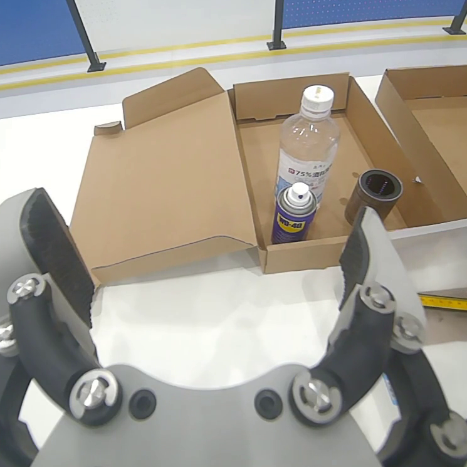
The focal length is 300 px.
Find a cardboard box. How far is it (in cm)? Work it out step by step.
Location: (173, 189)
Edges: (83, 179), (408, 160)
Span in pixels = sqrt((408 - 83)^2 + (179 - 160)^2) = 326 px
Real span: about 49.0 cm
Distance from the camera = focal length * real span / span in pixels = 300 * 49.0 / 326 = 45.1 cm
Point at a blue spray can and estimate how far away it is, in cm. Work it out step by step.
Location: (296, 205)
Edges: (275, 211), (313, 216)
Span in pixels = sqrt((313 - 275)^2 + (216 - 211)^2) = 38 px
Real span: about 4.1 cm
Distance from the camera = focal length * real span / span in pixels = 300 * 4.1 / 38 = 32.4 cm
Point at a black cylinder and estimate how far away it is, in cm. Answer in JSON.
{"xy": [377, 189], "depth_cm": 37.7}
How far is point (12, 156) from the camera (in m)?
0.57
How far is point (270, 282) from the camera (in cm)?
37.1
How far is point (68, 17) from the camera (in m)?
2.21
